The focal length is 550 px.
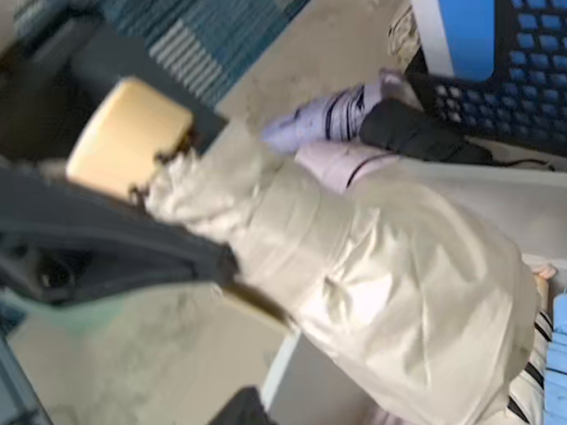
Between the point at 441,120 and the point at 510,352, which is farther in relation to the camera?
the point at 441,120

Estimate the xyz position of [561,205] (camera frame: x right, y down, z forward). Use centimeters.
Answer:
(18.8, -0.1, 35.0)

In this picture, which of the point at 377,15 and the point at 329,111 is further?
the point at 377,15

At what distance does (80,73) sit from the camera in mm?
220

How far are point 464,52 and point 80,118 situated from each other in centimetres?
38.4

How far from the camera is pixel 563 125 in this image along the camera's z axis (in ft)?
1.510

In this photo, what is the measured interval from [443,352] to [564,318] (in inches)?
9.82

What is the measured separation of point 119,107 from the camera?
193 mm

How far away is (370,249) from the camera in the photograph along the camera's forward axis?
197 mm

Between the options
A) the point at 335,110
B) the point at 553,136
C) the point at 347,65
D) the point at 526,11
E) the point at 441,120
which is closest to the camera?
the point at 526,11

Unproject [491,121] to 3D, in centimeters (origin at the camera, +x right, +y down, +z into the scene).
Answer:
(20.8, -8.3, 52.7)

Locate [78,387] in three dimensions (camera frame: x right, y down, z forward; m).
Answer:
(-0.204, 0.167, 0.734)

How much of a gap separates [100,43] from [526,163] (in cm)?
42.6

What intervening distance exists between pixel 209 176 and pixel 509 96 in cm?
36.9

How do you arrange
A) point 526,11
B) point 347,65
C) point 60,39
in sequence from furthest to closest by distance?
point 347,65 > point 526,11 > point 60,39

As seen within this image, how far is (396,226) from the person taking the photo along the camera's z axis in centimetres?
20.0

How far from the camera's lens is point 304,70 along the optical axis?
82.7 centimetres

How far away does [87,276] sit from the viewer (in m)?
0.231

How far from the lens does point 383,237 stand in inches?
7.75

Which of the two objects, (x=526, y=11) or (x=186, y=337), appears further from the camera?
(x=186, y=337)

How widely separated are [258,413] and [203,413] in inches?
21.01

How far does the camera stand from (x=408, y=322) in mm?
195

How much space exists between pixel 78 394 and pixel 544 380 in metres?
0.523
